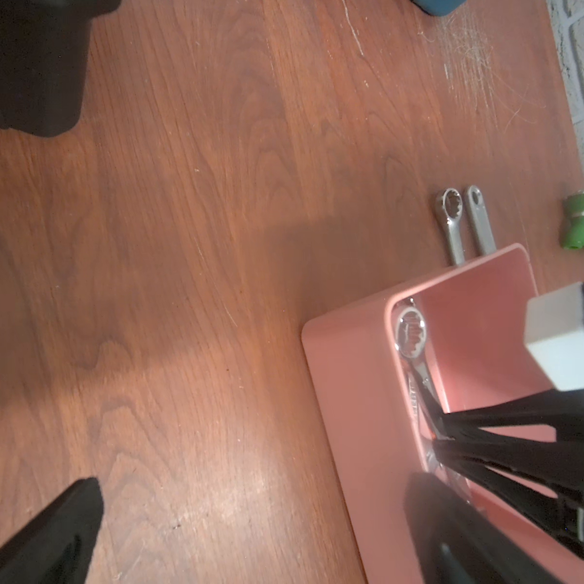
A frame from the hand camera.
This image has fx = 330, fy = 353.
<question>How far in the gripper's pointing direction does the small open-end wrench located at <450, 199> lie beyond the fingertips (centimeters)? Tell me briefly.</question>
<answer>27.9 cm along the approach axis.</answer>
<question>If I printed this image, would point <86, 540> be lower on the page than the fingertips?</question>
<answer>Yes.</answer>
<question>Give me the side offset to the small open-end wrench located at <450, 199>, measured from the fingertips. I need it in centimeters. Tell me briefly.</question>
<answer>My estimate is 19.7 cm to the right.</answer>
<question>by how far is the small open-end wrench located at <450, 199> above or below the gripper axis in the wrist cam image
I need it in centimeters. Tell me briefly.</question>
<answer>Looks like 1.8 cm up.</answer>
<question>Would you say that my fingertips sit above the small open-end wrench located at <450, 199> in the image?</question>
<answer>No.</answer>
